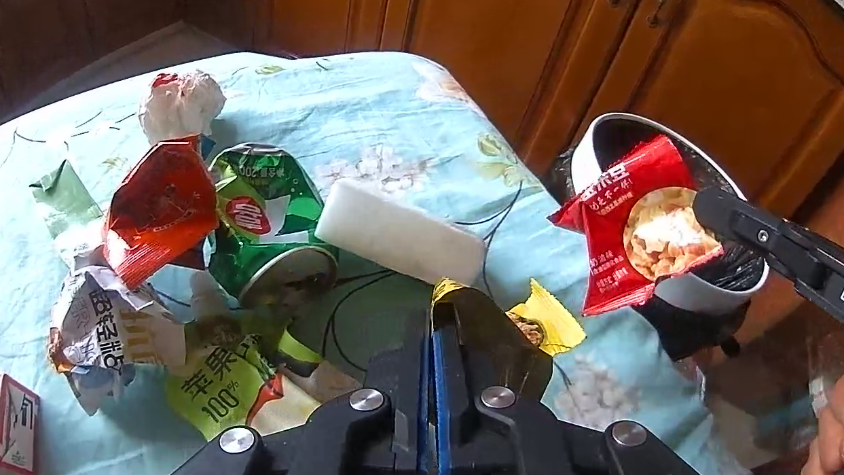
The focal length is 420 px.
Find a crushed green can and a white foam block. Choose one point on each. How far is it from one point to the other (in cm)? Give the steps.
Crushed green can: pixel (273, 219), depth ~ 20.2 cm
White foam block: pixel (398, 236), depth ~ 18.9 cm
Offset in the image plane ~ 6.6 cm
Depth offset = 20.2 - 18.9 = 1.3 cm
Total distance = sqrt(offset in the image plane**2 + depth offset**2) = sqrt(6.6**2 + 1.3**2) = 6.7 cm
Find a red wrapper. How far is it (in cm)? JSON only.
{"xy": [157, 205], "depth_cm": 15.1}
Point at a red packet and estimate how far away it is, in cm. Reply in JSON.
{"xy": [633, 232], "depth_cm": 18.0}
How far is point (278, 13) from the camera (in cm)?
95.4
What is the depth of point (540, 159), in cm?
81.4
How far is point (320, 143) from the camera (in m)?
0.286
